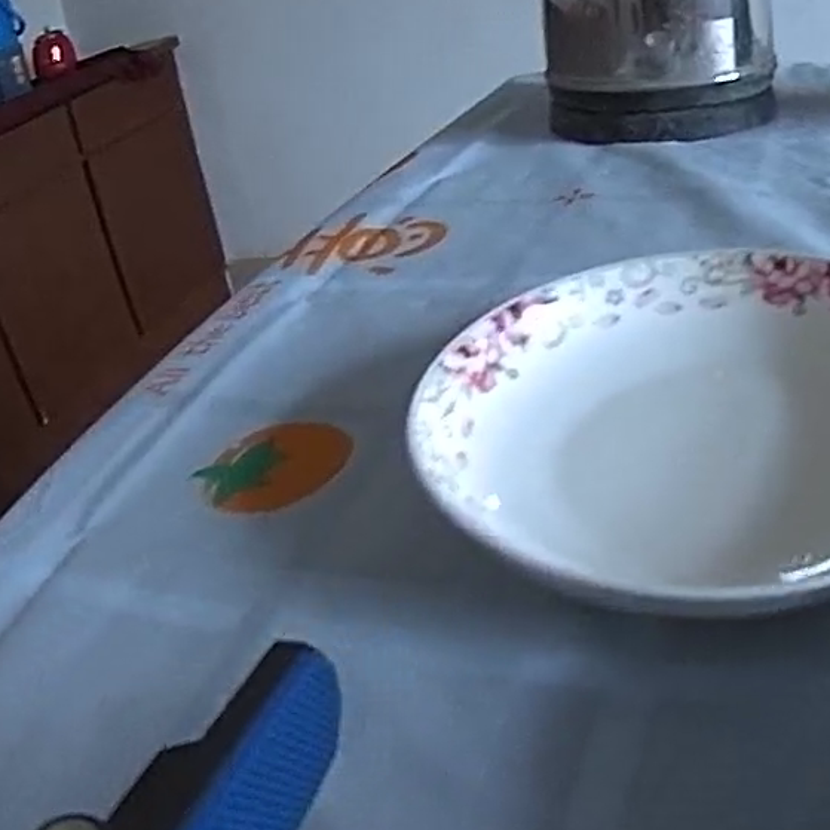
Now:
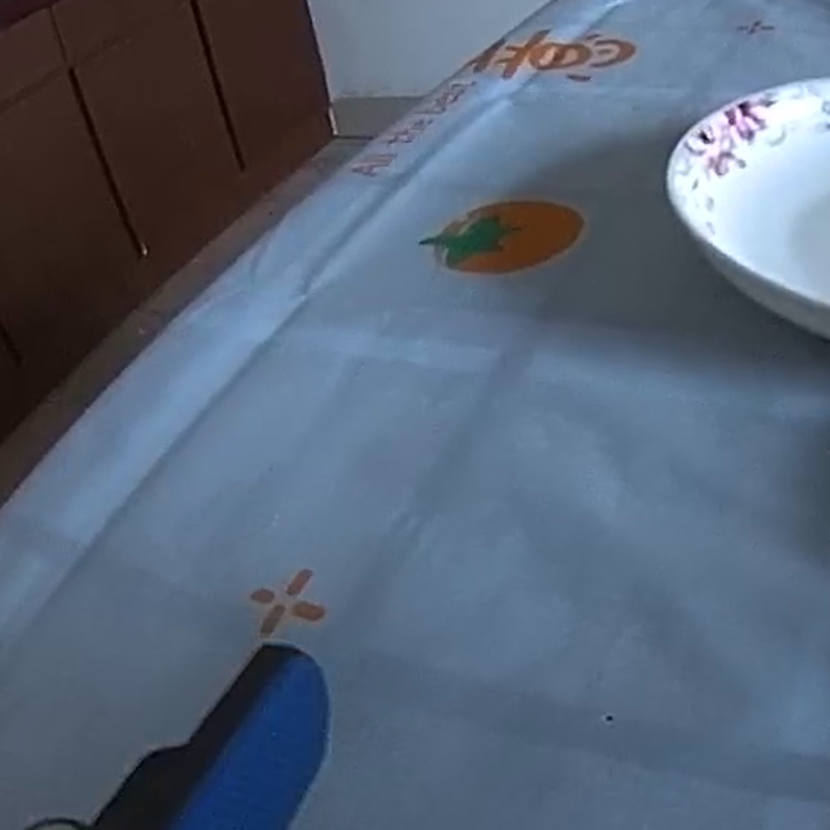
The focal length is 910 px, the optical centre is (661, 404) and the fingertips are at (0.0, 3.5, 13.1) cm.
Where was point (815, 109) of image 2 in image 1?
[599, 300]
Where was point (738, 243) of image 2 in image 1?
[489, 478]
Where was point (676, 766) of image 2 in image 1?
out of view
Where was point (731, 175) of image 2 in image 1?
[498, 390]
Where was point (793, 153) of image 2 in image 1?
[571, 355]
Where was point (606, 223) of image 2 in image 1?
[375, 447]
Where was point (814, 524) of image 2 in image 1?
[540, 815]
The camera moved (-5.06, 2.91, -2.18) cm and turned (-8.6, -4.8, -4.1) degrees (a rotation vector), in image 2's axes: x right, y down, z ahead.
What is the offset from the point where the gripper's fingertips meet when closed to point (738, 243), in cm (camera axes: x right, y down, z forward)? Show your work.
In image 1: (489, 478)
Lens distortion: small
Corrected for the turn = (489, 478) rotated by (8.6, 4.8, 4.1) degrees = (567, 331)
Parallax in x = 567 - 738 = -171 px
Pixels from centre = 567 - 661 = -94 px
Depth = (focal length * move right - pixels from centre * move ahead) / parallax = (910 * (-5.06) - (-94) * (-2.18)) / (-171) = (-4604.6 - 204.92) / (-171) = -4809.52 / (-171) = 28.1 cm
Right of the camera = (x - centre x) * depth / focal length = (738 - 661) * 28.1 / 910 = 2.4 cm
Down from the camera = (y - centre y) * depth / focal length = (243 - 404) * 28.1 / 910 = -5.0 cm
From the fingertips = (right, down, depth) - fingertips = (2.4, -5.0, 28.1) - (0.0, 3.5, 13.1) = (2.4, -8.5, 15.0) cm
Would closing now pinch that exact spot? no
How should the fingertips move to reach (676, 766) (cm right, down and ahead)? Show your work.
In image 1: out of view, so can't triangulate
Depth by eye ~ 16.5 cm
Right of the camera ~ 0.3 cm
Down from the camera ~ 7.0 cm
From the fingertips = (right, down, depth) - fingertips = (0.3, 7.0, 16.5) - (0.0, 3.5, 13.1) = (0.3, 3.5, 3.4) cm
Would closing now pinch that exact spot? no
